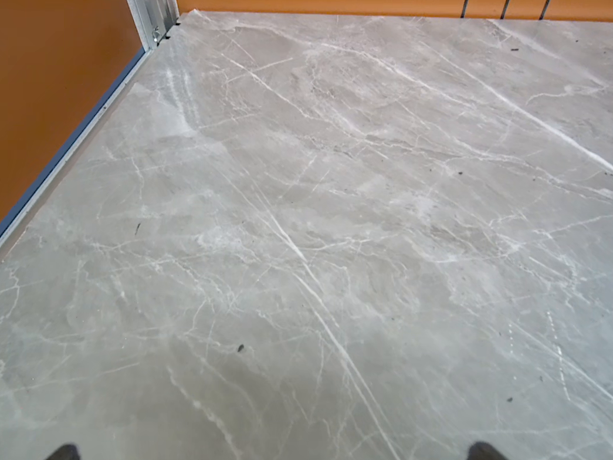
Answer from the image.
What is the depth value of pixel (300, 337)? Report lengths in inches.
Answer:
7.9
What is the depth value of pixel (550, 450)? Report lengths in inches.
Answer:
6.6
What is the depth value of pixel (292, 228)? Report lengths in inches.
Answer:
9.6
